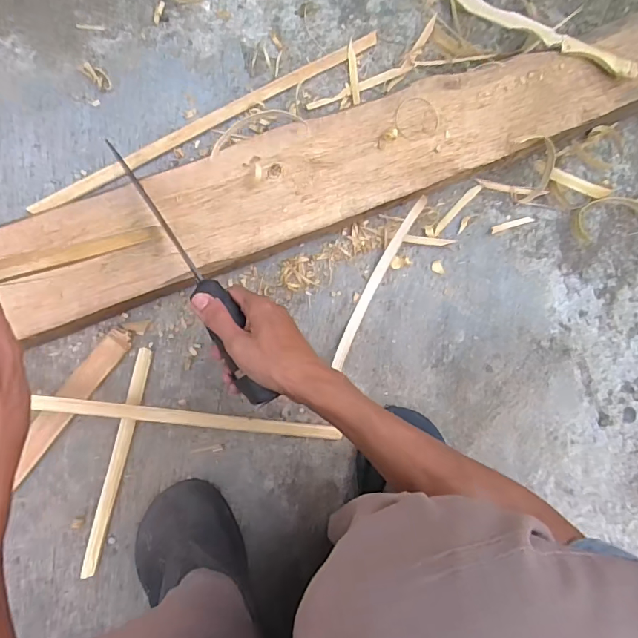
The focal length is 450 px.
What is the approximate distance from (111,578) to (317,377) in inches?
13.63

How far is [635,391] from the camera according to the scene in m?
0.606

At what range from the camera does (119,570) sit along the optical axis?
49.8cm

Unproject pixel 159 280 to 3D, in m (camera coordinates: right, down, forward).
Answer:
(-0.167, -0.040, 0.473)

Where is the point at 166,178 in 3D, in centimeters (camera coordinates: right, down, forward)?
(-16.1, -14.8, 47.8)

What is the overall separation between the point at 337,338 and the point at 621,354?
1.276ft

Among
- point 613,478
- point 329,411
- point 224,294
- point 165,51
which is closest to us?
point 329,411

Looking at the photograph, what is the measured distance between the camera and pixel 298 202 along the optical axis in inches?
19.64

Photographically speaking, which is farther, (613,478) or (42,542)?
(613,478)

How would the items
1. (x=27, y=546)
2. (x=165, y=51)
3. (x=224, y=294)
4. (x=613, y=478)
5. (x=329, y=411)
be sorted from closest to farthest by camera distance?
(x=329, y=411) < (x=224, y=294) < (x=27, y=546) < (x=165, y=51) < (x=613, y=478)

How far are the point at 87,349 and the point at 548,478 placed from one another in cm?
58.2

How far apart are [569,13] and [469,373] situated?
51.0 centimetres

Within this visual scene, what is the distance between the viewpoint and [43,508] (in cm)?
48.6

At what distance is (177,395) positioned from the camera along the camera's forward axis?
0.518 metres

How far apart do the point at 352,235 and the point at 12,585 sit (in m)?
0.534

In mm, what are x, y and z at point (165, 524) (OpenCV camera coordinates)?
(-162, 216, 476)

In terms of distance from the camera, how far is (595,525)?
0.583 m

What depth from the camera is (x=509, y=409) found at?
0.578m

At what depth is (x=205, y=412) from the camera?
51.8cm

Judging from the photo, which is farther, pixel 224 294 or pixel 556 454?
pixel 556 454

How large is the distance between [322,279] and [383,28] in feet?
1.095

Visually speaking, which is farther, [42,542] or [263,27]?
[263,27]

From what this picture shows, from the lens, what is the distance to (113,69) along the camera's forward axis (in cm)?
52.3
